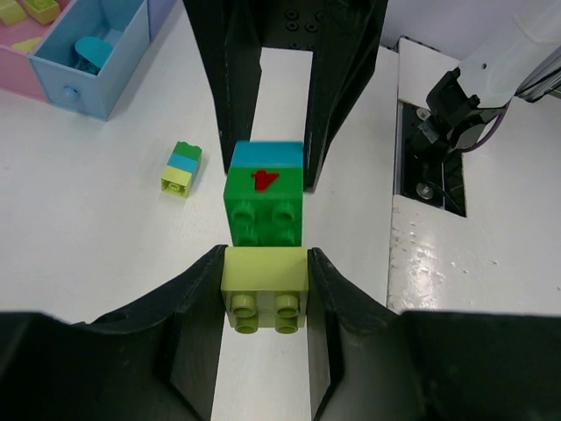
Figure out whether point [543, 57] or point [544, 124] is nearer the camera.
A) point [543, 57]
B) point [544, 124]
-> A
what's the real distance point [293, 75] to point [544, 124]
A) 21.4 in
B) 63.7 in
C) 12.4 in
D) 36.9 in
-> A
depth of point [293, 75]
A) 35.5 in
B) 22.5 in
-> B
Find the distance between point [308, 400] and point [463, 101].
A) 16.0 in
B) 27.1 in
-> A
Which of point [463, 101] and point [308, 400] is at the greater distance from the camera?
A) point [308, 400]
B) point [463, 101]
-> B
how far away is point [287, 173] from the camera in this shot
A) 10.9 in
B) 2.9 in
C) 1.5 in
D) 5.6 in
-> D
